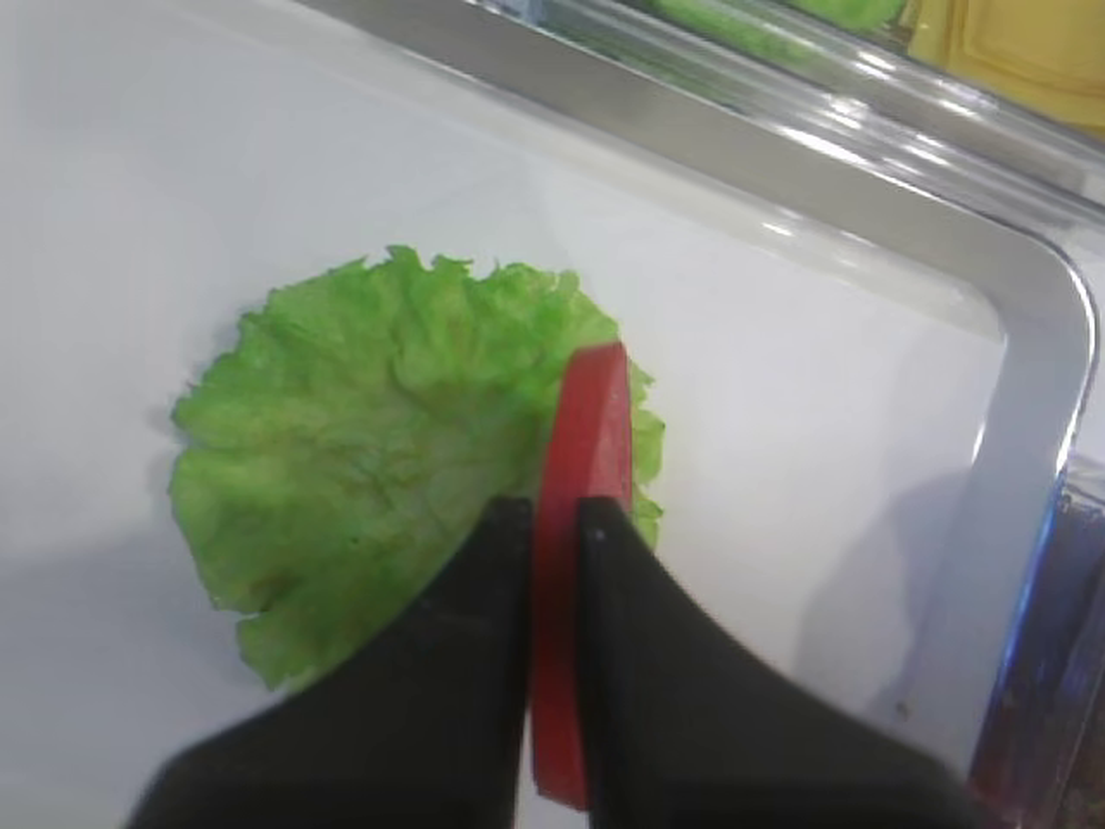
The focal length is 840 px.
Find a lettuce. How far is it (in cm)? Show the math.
Position in the image: (389, 449)
Endpoints: (198, 571), (541, 273)
Size in the image = √((541 - 198)² + (571 - 273)²) = 454 px
Real size ≈ 10.8 cm
Depth = focal length · real size / size in the image = 840 · 10.8 / 454 = 20.0 cm
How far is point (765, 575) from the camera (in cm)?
23.8
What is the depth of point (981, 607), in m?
0.23
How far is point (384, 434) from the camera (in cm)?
20.7
